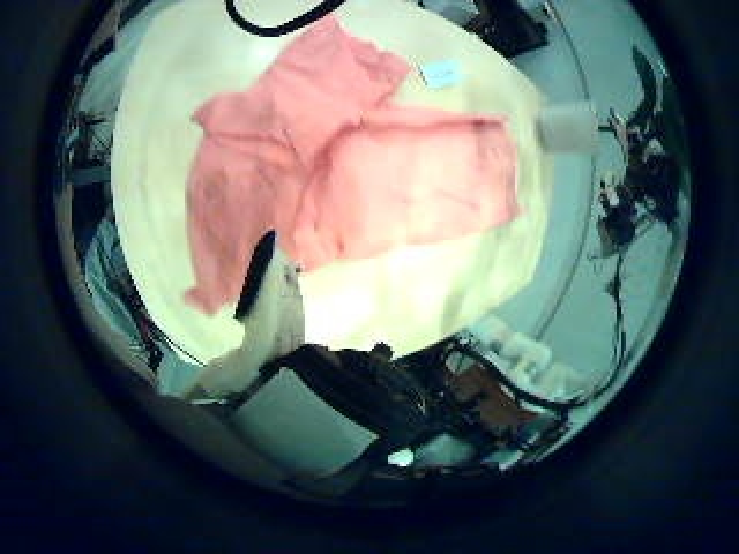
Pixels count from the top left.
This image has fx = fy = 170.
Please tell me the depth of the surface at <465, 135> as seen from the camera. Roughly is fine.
Around 280 mm.

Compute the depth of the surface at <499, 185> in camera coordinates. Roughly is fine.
It's about 333 mm away.

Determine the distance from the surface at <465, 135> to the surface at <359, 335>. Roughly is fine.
Approximately 413 mm.

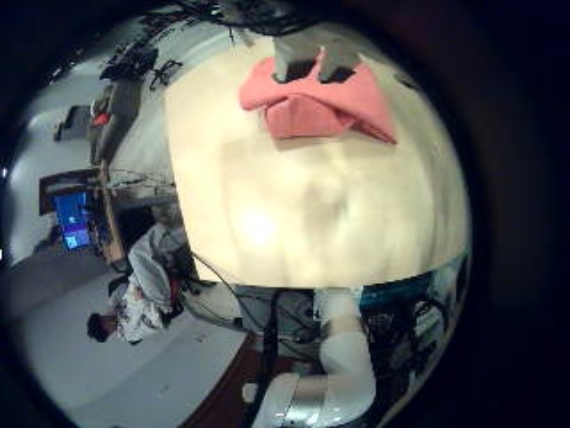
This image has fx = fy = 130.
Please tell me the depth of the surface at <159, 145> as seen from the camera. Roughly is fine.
Around 1415 mm.

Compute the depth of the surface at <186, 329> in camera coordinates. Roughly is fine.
It's about 1585 mm away.

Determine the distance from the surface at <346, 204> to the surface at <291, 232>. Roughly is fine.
Approximately 128 mm.

